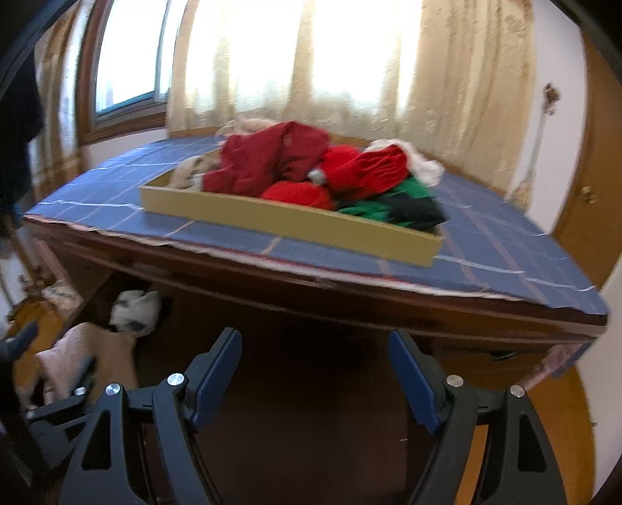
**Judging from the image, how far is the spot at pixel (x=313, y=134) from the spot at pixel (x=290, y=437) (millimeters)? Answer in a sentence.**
As the crow flies, the spot at pixel (x=313, y=134) to the spot at pixel (x=290, y=437) is 307 millimeters.

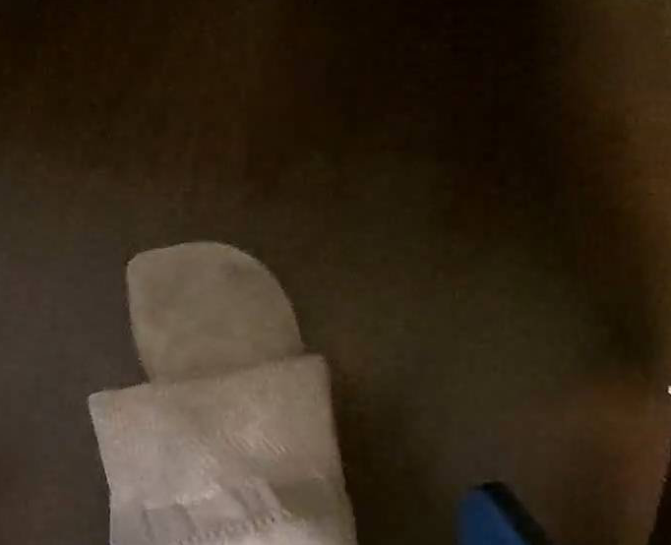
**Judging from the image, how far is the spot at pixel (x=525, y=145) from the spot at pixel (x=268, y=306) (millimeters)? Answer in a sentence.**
As the crow flies, the spot at pixel (x=525, y=145) to the spot at pixel (x=268, y=306) is 90 millimeters.

